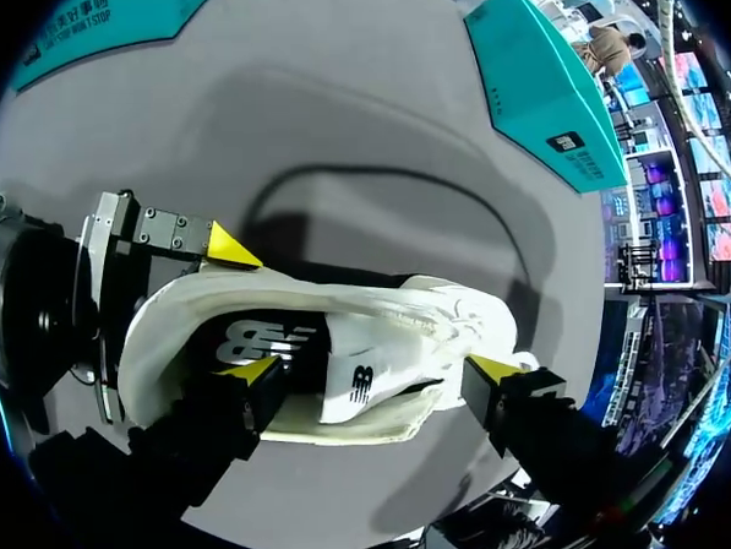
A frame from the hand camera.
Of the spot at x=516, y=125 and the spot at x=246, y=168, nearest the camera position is the spot at x=246, y=168.
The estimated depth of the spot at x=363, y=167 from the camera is 209 millimetres.
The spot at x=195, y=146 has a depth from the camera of 150 millimetres.
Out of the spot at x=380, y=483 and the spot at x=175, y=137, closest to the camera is the spot at x=175, y=137.
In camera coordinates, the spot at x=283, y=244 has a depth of 184 millimetres.
